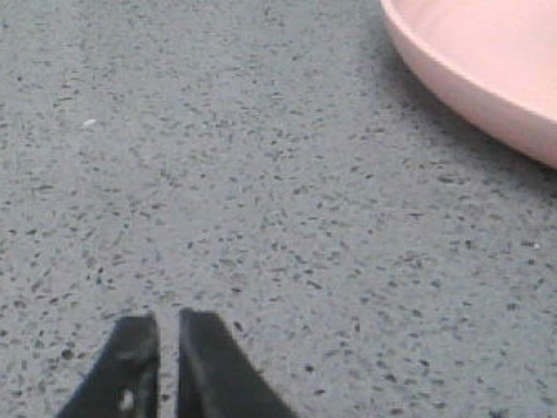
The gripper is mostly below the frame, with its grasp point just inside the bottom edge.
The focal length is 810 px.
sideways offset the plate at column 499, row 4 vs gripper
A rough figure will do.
right 13 centimeters
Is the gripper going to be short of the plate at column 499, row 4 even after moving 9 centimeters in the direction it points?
yes
